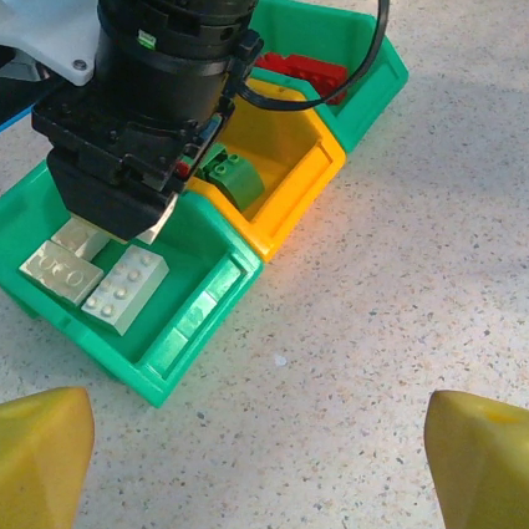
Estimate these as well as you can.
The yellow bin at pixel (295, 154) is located 33.9 cm from the end effector's fingertips.
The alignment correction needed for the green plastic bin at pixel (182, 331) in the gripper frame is 4.8 cm to the left and 12.0 cm down.
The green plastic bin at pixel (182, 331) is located 22.1 cm from the end effector's fingertips.
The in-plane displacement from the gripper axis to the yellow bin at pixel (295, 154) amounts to 3.1 cm to the right and 5.2 cm down.
